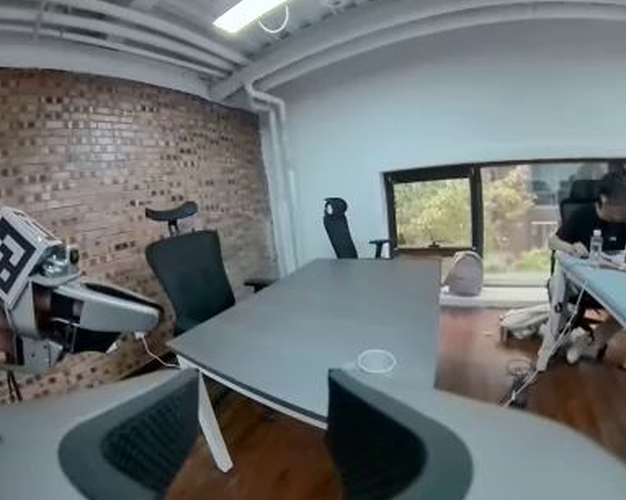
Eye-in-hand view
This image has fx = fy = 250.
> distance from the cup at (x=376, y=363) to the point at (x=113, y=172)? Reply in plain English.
They're about 6.2 feet apart.
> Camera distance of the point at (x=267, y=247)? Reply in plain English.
It's about 9.6 feet away.
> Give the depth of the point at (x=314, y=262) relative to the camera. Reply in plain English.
Roughly 5.3 feet.
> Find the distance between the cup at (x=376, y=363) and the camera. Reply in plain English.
The camera is 1.6 feet from the cup at (x=376, y=363).
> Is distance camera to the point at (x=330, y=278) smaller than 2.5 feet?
no
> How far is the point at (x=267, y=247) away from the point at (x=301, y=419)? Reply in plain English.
About 8.3 feet, straight-line.
